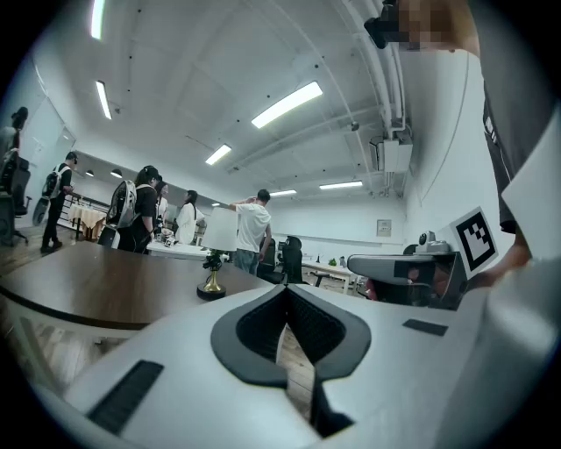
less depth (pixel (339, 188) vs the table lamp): The table lamp
